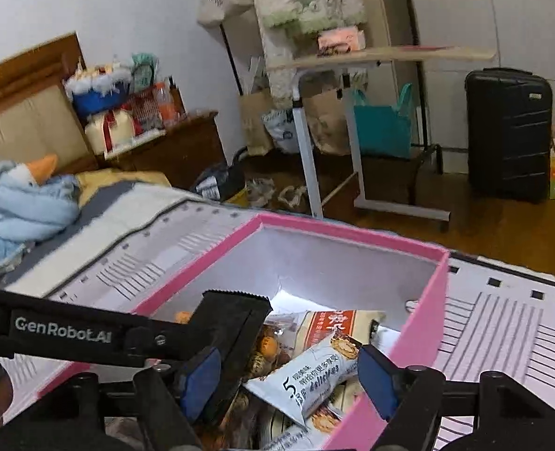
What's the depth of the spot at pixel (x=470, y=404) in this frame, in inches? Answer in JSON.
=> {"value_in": 2.9}
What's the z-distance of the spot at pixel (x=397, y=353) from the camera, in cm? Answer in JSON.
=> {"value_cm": 18.2}
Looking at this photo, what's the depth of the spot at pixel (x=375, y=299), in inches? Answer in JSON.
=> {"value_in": 12.6}
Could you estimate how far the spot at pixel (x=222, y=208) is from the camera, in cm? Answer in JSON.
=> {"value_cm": 67.4}
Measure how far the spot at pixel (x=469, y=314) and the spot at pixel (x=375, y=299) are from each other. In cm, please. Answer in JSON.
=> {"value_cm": 10.4}
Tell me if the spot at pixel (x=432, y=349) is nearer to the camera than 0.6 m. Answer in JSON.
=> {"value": true}
